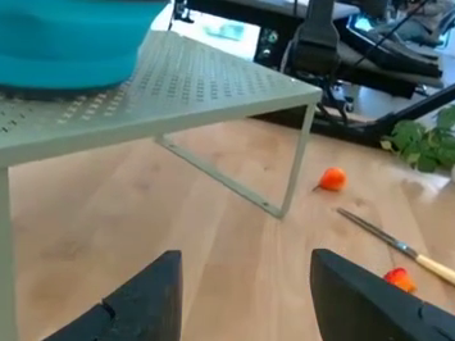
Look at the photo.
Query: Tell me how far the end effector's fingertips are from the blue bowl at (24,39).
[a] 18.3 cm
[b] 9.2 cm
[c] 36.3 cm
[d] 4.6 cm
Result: a
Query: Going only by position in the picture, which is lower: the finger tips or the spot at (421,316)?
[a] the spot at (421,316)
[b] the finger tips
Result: a
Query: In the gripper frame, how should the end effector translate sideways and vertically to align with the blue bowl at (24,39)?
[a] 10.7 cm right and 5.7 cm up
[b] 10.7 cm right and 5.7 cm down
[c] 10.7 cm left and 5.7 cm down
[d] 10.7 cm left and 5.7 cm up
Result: d
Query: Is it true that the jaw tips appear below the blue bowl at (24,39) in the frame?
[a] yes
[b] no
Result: a
